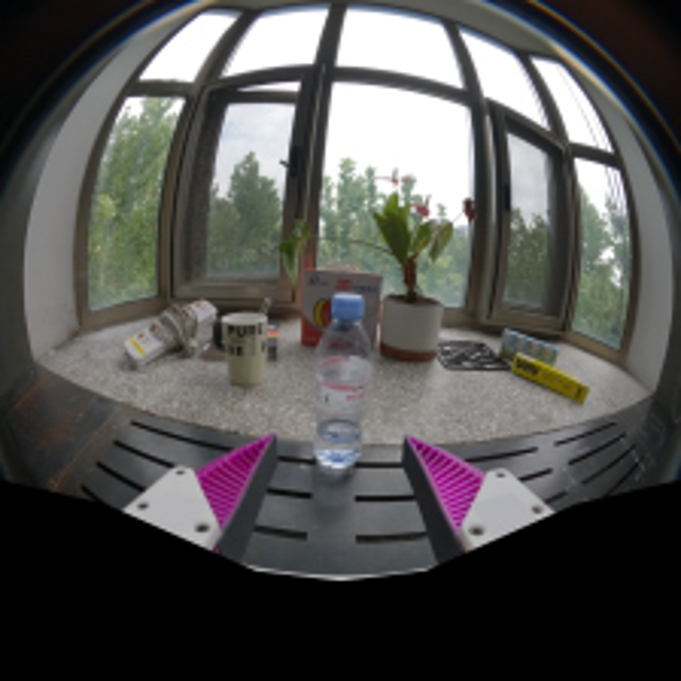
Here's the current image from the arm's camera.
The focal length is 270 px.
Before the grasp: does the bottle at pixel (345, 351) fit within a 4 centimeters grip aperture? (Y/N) N.
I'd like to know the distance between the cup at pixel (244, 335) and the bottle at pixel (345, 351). 27 centimeters.
